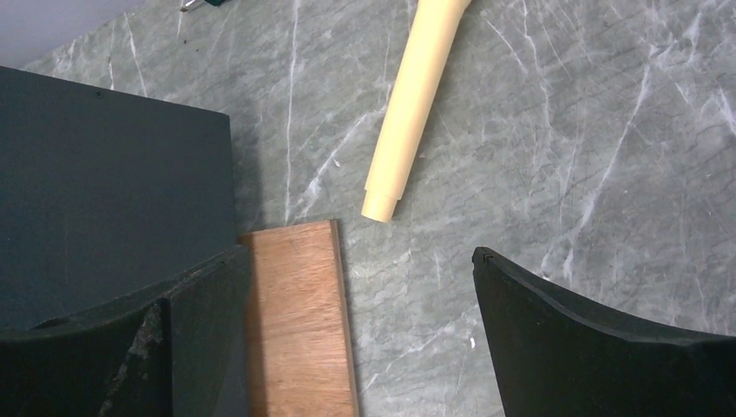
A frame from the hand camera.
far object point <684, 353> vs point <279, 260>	point <279, 260>
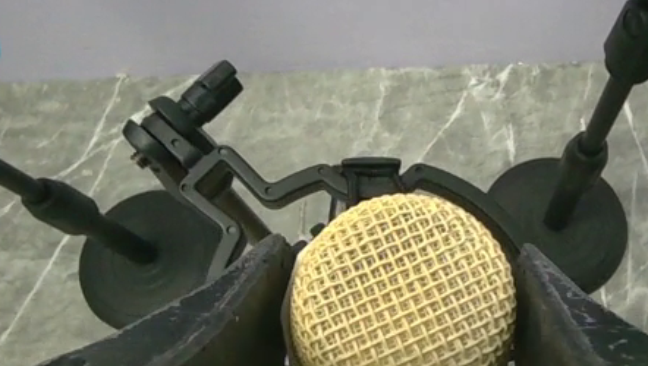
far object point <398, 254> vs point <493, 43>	point <493, 43>
